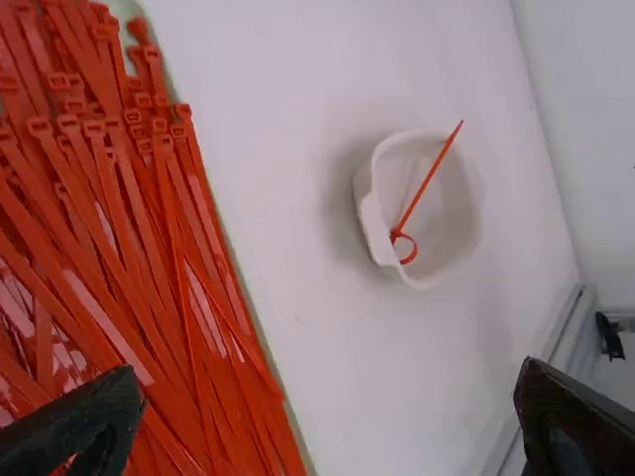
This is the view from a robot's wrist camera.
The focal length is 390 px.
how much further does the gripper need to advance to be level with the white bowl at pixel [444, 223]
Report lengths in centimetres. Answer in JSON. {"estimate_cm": 35.4}
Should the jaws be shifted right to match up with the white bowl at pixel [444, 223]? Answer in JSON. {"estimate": true}
